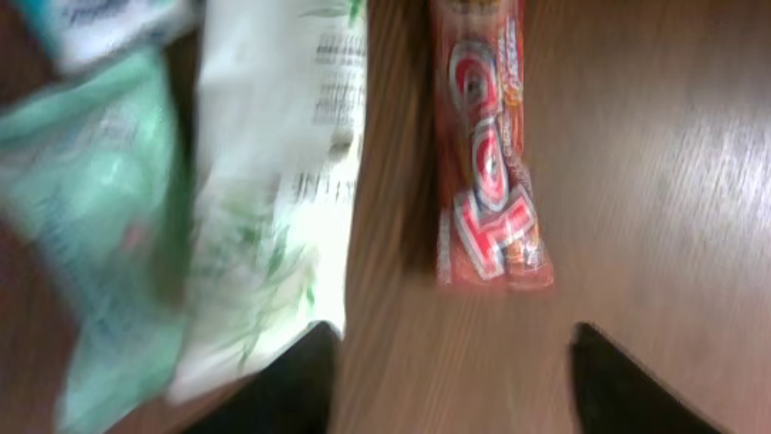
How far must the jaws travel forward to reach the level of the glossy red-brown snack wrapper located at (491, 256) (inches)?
3.1in
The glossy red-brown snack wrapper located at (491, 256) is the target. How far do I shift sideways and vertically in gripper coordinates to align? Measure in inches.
0.6in right, 1.3in down
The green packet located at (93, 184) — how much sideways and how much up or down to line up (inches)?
4.8in left, 0.2in up
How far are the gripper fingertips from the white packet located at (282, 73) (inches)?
4.5in
